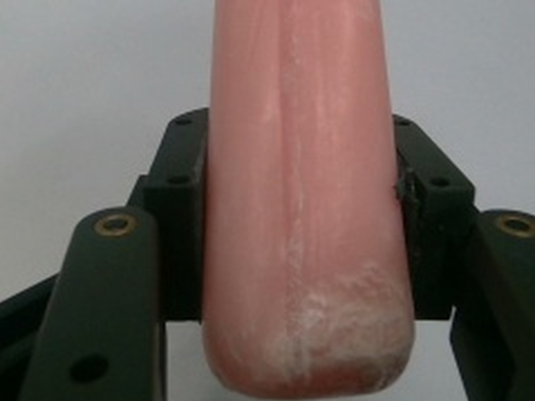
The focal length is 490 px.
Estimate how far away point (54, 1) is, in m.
0.204
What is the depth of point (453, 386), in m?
0.157
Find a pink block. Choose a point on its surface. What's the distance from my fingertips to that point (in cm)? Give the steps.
Where the fingertips would meet: at (299, 193), depth ≈ 11.4 cm
Pink block: at (307, 296), depth ≈ 7.2 cm
Ahead = object depth − fingertip depth = 7.2 − 11.4 = -4.2 cm
Right of the fingertips ≈ -0.2 cm
Down from the fingertips ≈ 1.2 cm
Distance = √(ahead² + right² + down²) = √((-4.2)² + (-0.2)² + 1.2²) = 4.4 cm
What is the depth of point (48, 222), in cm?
16.6
